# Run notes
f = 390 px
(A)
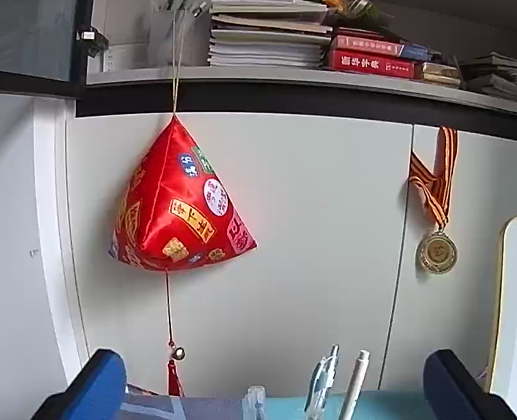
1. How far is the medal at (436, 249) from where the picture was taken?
Approx. 0.564 m
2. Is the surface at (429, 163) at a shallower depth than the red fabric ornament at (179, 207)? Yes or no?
No
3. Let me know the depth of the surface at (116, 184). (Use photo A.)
Approx. 0.548 m
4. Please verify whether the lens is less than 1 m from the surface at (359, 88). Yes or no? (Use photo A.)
Yes
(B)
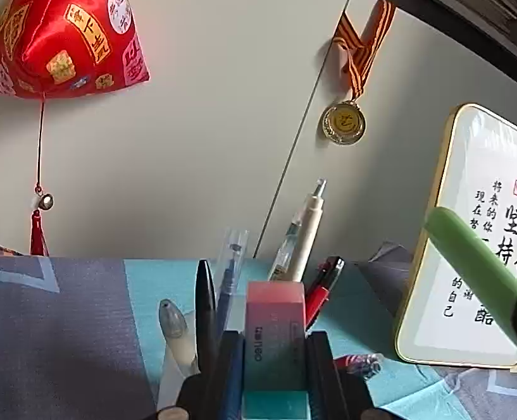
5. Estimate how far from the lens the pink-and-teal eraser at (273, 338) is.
Approx. 0.116 m
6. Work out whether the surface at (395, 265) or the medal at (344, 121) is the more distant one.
The medal at (344, 121)
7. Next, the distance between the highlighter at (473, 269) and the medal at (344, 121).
Approx. 0.482 m
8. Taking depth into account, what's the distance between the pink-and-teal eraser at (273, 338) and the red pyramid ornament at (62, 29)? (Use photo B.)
Approx. 0.288 m
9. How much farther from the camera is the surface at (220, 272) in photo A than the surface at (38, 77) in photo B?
0.298 m
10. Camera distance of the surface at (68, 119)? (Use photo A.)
Approx. 0.532 m
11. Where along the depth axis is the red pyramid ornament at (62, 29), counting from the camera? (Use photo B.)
Approx. 0.261 m
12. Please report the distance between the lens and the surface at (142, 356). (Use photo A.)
Approx. 0.604 m
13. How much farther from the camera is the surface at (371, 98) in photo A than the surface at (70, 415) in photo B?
0.364 m
